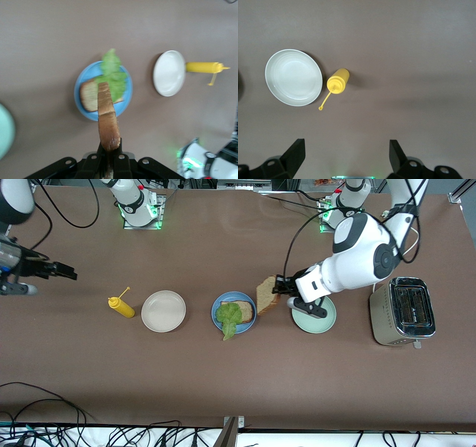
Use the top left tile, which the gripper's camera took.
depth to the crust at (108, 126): 5.3 inches
